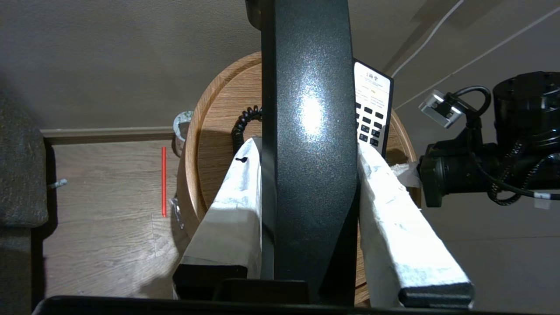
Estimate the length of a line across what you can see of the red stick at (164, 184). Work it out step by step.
Real size ≈ 23.5 cm
Opposite edges: (164, 146), (164, 217)
Size in pixels = 217 − 146 = 71 px
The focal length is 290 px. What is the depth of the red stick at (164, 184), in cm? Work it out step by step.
Depth = focal length × real size / size in pixels = 290 × 23.5 / 71 = 96.0 cm
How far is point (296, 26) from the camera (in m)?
0.097
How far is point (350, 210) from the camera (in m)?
0.092
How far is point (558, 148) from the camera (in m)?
0.270
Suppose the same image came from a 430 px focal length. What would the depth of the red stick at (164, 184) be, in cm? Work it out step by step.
Depth = focal length × real size / size in pixels = 430 × 23.5 / 71 = 142.3 cm
